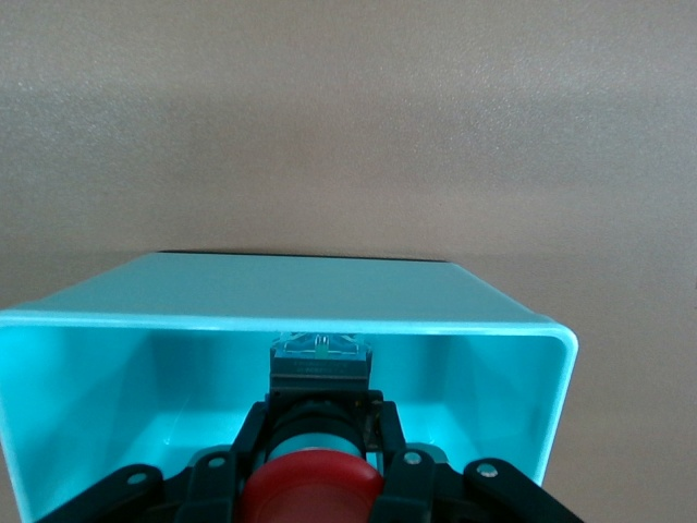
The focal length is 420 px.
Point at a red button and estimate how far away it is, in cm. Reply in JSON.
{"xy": [309, 490], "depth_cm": 9.2}
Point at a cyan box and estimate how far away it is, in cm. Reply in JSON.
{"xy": [305, 320], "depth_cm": 9.9}
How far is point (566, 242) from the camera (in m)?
0.172
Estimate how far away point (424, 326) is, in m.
0.101
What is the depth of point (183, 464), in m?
0.181
